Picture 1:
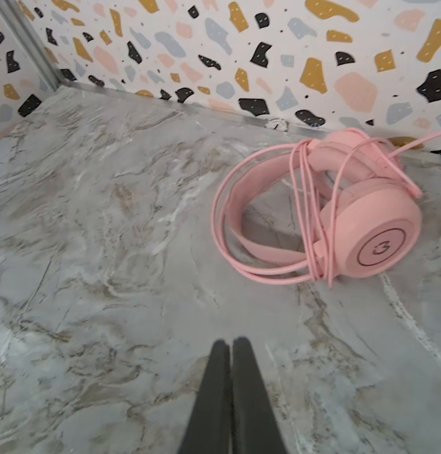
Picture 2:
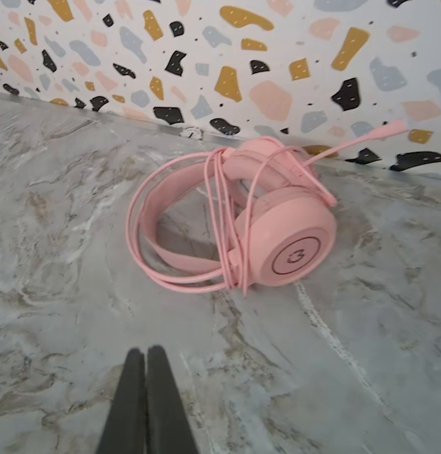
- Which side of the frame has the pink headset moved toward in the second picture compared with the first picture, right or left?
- left
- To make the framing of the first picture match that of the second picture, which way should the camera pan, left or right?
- right
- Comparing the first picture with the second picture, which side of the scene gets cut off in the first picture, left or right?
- right
